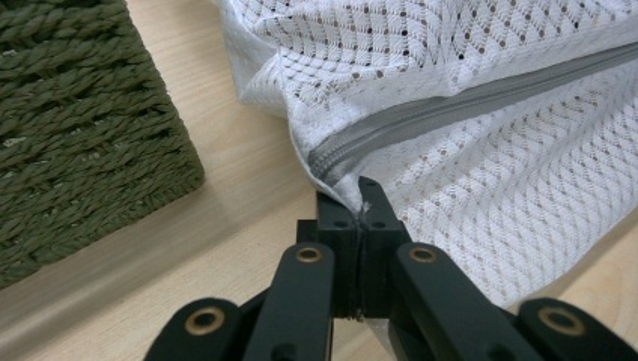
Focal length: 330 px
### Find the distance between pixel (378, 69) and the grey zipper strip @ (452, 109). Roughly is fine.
Close to 48 mm.

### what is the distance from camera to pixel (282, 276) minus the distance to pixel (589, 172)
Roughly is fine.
-115 mm.

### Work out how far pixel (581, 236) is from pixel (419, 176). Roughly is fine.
approx 94 mm

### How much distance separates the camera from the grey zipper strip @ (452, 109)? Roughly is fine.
155 mm or so.

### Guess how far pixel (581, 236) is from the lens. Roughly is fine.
164 mm or so.

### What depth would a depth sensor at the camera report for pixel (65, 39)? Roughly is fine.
Somewhere near 97 mm.

